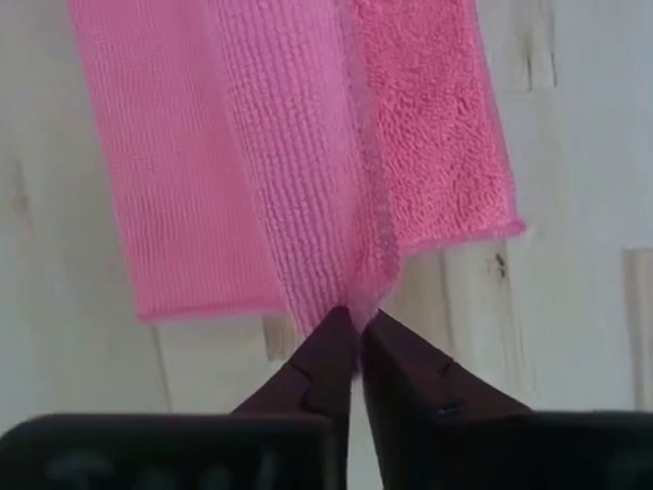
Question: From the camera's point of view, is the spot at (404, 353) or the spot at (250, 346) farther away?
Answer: spot at (250, 346)

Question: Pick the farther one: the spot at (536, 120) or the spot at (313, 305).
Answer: spot at (536, 120)

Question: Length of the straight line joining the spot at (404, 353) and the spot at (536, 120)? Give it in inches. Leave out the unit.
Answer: 5.7

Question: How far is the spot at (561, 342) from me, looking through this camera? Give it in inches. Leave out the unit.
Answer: 7.5

